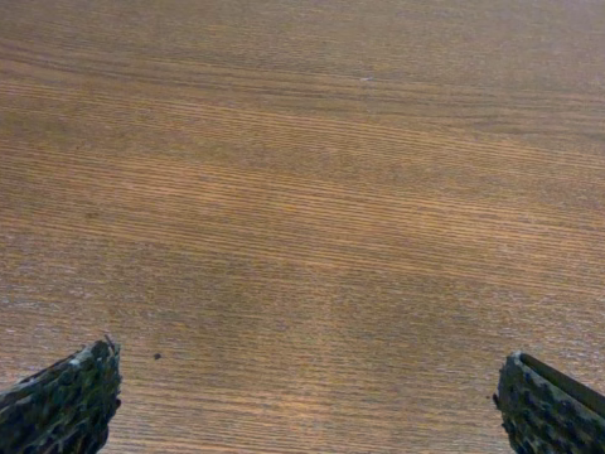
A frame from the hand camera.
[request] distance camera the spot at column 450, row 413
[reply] That's 176 millimetres.
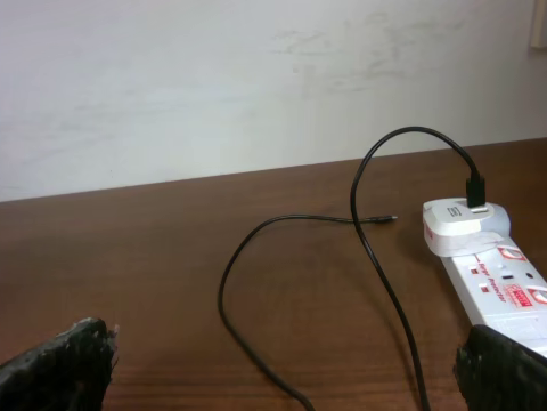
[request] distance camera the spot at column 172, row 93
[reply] That's 588 millimetres.
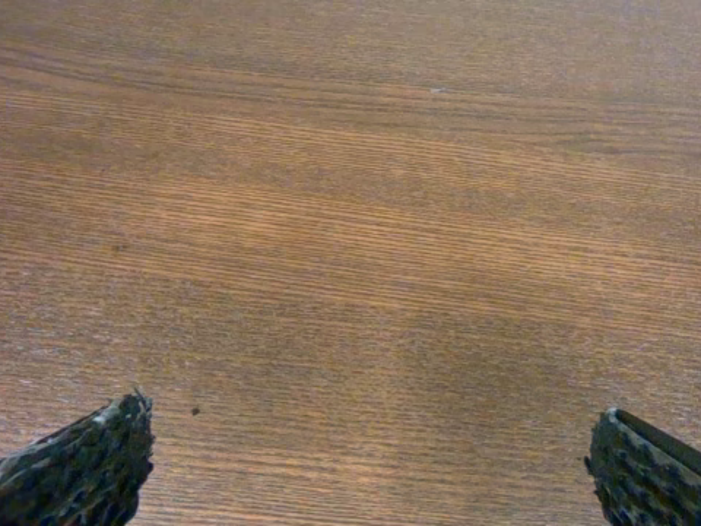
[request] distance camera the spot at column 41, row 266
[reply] That's 217 millimetres.
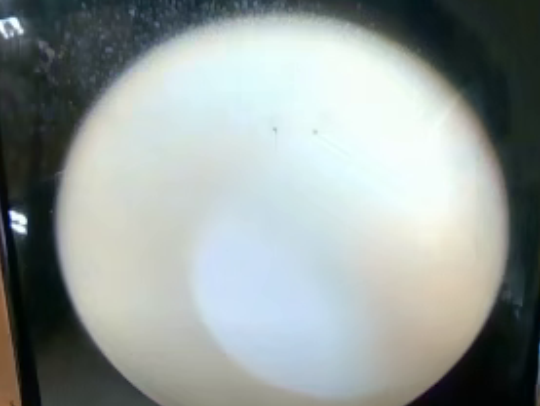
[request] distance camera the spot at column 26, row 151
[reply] That's 83 millimetres.
